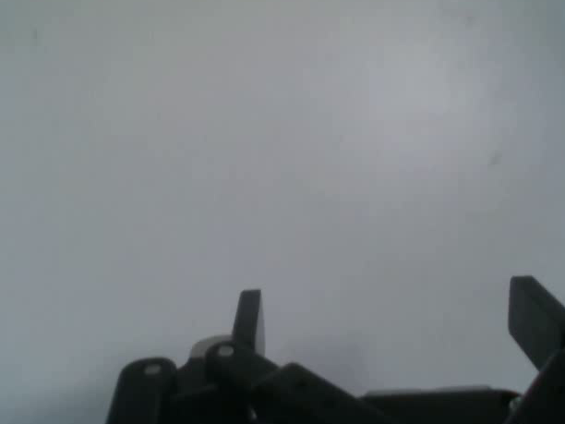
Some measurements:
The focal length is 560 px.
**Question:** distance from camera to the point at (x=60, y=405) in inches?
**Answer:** 11.3 in

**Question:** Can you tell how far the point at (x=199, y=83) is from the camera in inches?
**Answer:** 11.8 in

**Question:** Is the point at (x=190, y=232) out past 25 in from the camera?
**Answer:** nope

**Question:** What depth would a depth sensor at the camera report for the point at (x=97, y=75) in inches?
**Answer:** 11.6 in

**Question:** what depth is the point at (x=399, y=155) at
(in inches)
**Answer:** 12.1 in

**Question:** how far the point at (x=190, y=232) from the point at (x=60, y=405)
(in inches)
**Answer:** 4.3 in

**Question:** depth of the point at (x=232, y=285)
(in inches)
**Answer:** 11.7 in

